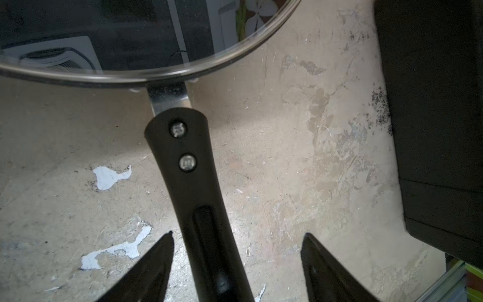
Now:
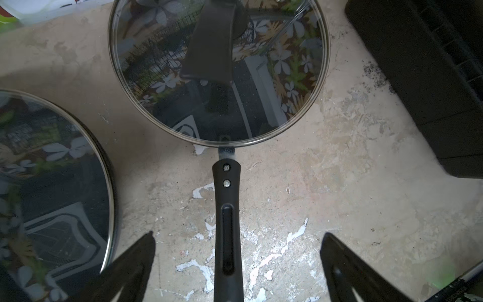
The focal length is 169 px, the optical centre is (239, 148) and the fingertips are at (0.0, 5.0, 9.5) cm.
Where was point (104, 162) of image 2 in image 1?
out of view
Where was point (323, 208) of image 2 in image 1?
[286, 273]
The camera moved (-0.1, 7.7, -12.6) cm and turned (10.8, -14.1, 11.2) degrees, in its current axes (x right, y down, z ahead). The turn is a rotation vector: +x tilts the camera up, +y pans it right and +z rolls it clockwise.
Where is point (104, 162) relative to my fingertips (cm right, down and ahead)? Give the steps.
Same point in image 1: out of view, so can't triangulate
Estimated depth ≈ 19.9 cm
Right of the camera = (x − centre x) × depth ÷ focal length = (104 − 239) × 19.9 ÷ 169 = -15.9 cm
Down from the camera = (y − centre y) × depth ÷ focal length = (162 − 148) × 19.9 ÷ 169 = 1.6 cm
From the fingertips = (right, down, depth) − fingertips = (-15.9, 1.6, 19.9) − (0.0, 5.0, 9.5) = (-15.9, -3.4, 10.4) cm
Between the fingers? no
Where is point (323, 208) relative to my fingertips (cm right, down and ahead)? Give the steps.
Same point in image 1: (286, 273)
Lens distortion: small
Without the rotation = (286, 273) rotated by (-10.8, 14.1, -11.2) degrees = (388, 335)
Shift in y = 335 − 208 = 127 px
Pixels from centre = 335 − 148 = 187 px
Depth = (focal length × move down − pixels from centre × move ahead) ÷ shift = (169 × 7.7 − 187 × (-12.6)) ÷ 127 = (1301.3 − (-2356.2)) ÷ 127 = 3657.5 ÷ 127 = 28.8 cm
Right of the camera ≈ 14.3 cm
Down from the camera ≈ 9.6 cm
From the fingertips = (right, down, depth) − fingertips = (14.3, 9.6, 28.8) − (0.0, 5.0, 9.5) = (14.3, 4.6, 19.3) cm
Between the fingers? no
